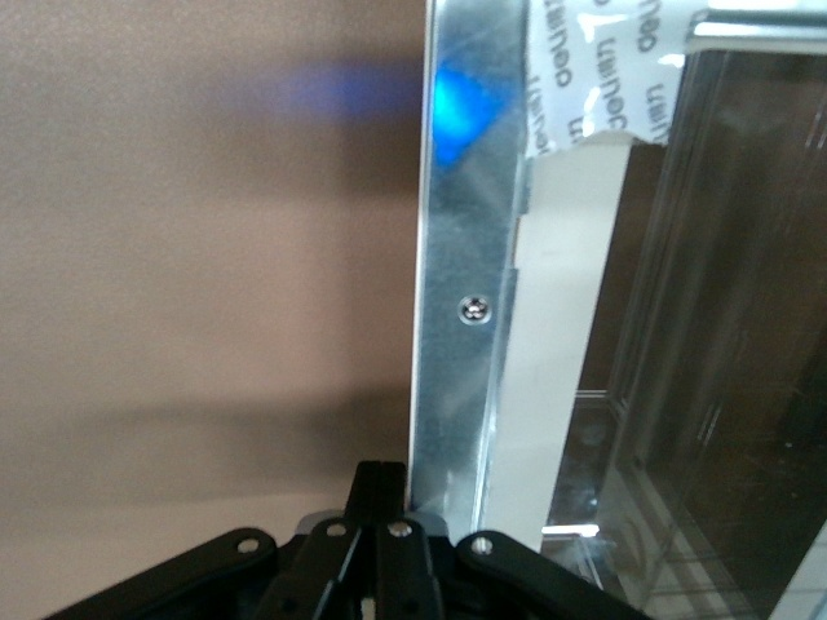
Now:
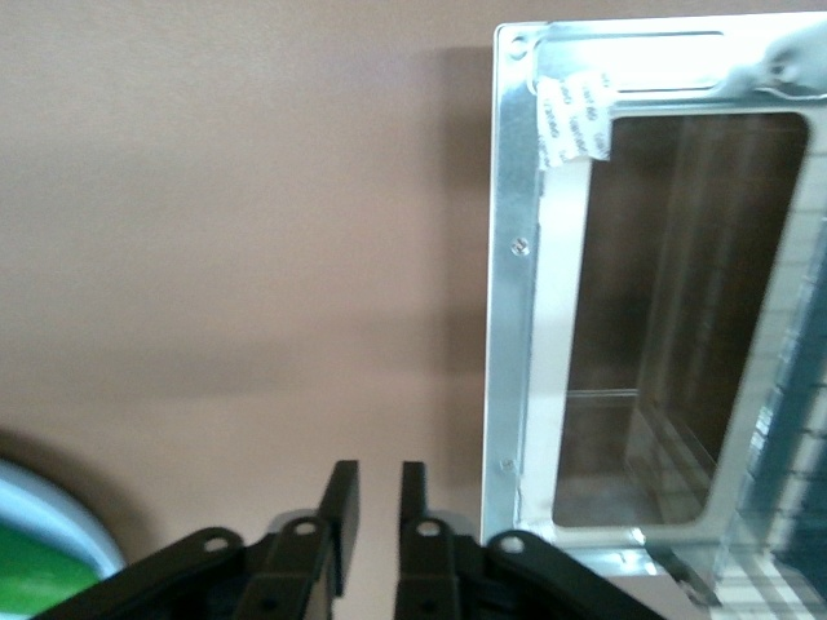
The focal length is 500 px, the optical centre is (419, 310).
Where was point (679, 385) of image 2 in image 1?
[694, 485]
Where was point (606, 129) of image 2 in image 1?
[674, 78]
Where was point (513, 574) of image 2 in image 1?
on the gripper
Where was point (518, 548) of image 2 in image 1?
on the gripper
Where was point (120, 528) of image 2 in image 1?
out of view
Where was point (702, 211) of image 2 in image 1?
[772, 239]
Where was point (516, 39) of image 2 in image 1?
out of view
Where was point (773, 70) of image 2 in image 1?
out of view
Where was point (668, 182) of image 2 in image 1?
[729, 190]
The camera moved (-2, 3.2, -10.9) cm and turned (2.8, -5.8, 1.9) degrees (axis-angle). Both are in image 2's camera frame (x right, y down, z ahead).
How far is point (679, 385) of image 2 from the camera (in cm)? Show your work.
Match in image 1: (694, 485)
Lens distortion: small
Without the rotation = (694, 485) rotated by (-2.8, 5.8, -1.9) degrees = (777, 515)
Disparity in y = 515 - 385 = 130 px
Pixels from centre = 515 - 310 = 205 px
Depth = (focal length × move down - pixels from centre × move ahead) / disparity = (500 × 3.2 - 205 × (-10.9)) / 130 = (1600 - (-2234.5)) / 130 = 3834.5 / 130 = 29.5 cm
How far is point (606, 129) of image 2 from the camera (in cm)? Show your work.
Match in image 1: (674, 78)
Lens distortion: small
Without the rotation = (674, 78) rotated by (-2.8, 5.8, -1.9) degrees = (727, 85)
Disparity in x = 727 - 606 = 121 px
Pixels from centre = 727 - 419 = 308 px
Depth = (focal length × move right - pixels from centre × move ahead) / disparity = (500 × (-2) - 308 × (-10.9)) / 121 = (-1000 - (-3357.2)) / 121 = 2357.2 / 121 = 19.5 cm
